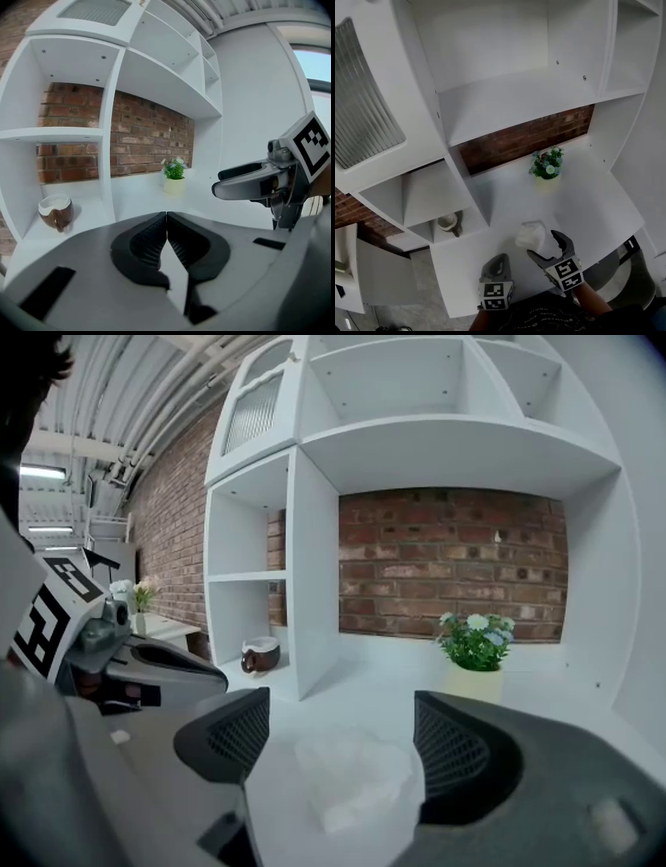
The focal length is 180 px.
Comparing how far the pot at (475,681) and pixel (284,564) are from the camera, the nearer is the pot at (475,681).
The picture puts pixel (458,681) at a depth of 0.286 m.
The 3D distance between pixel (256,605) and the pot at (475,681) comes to 0.622 m.
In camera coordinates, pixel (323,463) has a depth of 0.339 m.
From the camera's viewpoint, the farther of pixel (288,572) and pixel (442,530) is pixel (442,530).
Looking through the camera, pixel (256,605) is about 0.572 m away.
